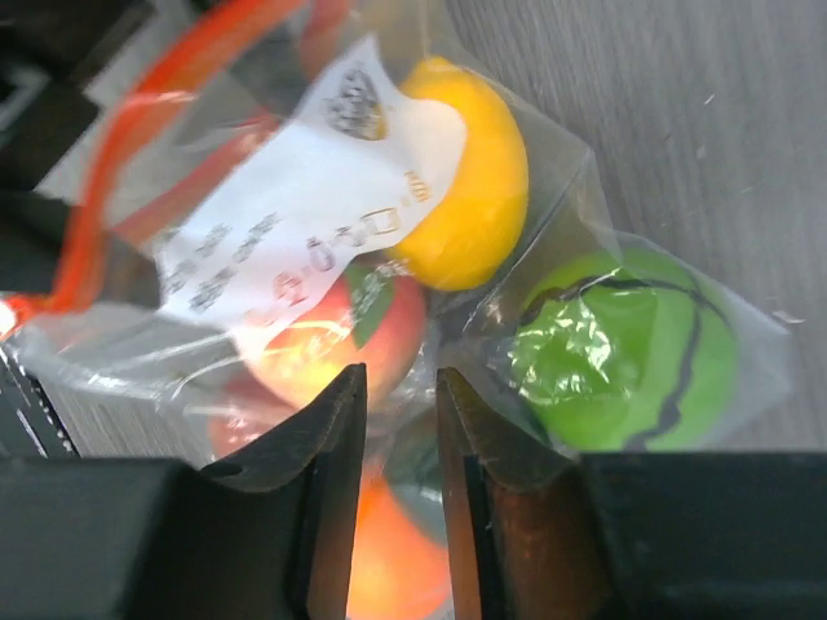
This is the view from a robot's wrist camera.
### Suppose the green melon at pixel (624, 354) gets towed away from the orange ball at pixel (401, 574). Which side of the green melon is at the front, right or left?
Right.

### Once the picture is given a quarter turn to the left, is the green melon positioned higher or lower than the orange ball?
Higher.

